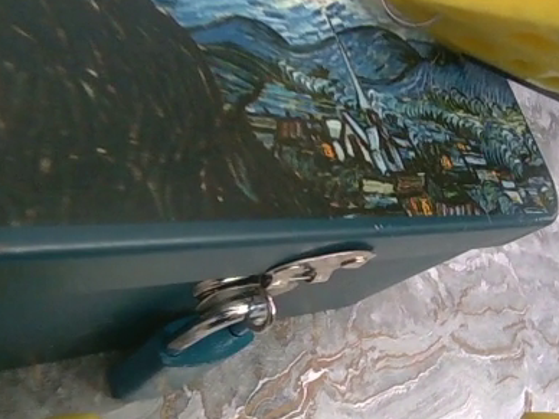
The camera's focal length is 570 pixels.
point (353, 409) depth value - 17.1 cm
the padlock located at (192, 337) distance from point (558, 304) - 24.1 cm
spatial distance the hasp located at (304, 272) to point (173, 55) - 4.1 cm
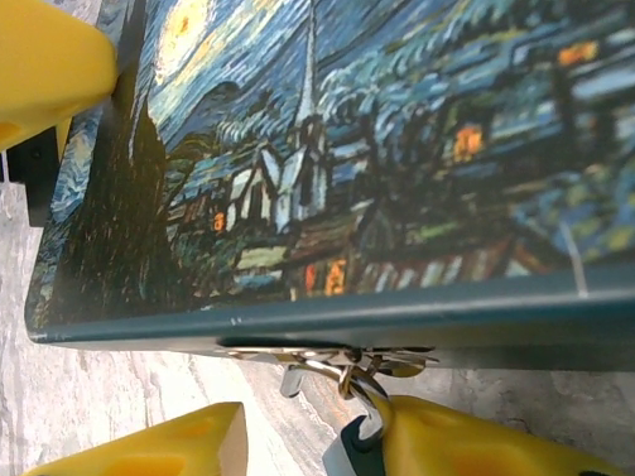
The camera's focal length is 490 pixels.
point (268, 35) depth value - 6.8 cm
point (462, 220) distance from point (383, 409) - 5.7 cm
spatial distance point (460, 48) to point (135, 133) - 7.3 cm
